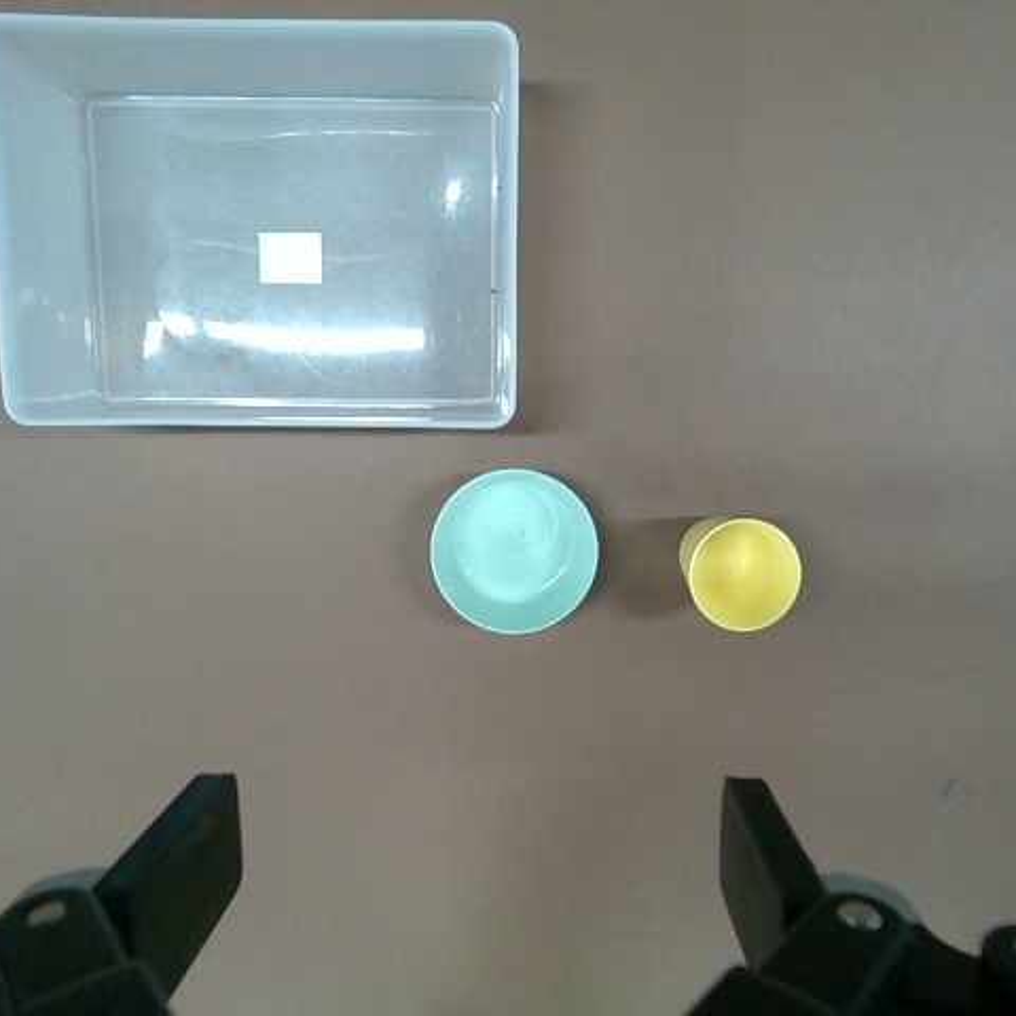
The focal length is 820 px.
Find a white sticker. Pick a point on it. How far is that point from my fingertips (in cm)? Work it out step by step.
Where the fingertips would meet: pixel (480, 827), depth ~ 16.4 cm
White sticker: pixel (286, 255), depth ~ 59.3 cm
Ahead = object depth - fingertip depth = 59.3 - 16.4 = 42.9 cm
Right of the fingertips ~ -16.7 cm
Down from the fingertips ~ -25.2 cm
Distance = sqrt(ahead**2 + right**2 + down**2) = sqrt(42.9**2 + (-16.7)**2 + (-25.2)**2) = 52.5 cm
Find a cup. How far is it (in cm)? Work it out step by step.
Location: (739, 561)
Opposite edges: (740, 519), (740, 631)
Span in pixels = 631 - 519 = 112 px
Physical span ~ 7.6 cm
Depth = focal length * physical span / span in pixels = 820 * 7.6 / 112 = 55.6 cm
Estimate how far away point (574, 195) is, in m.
0.59
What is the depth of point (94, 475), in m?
0.61
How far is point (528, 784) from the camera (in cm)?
64.9
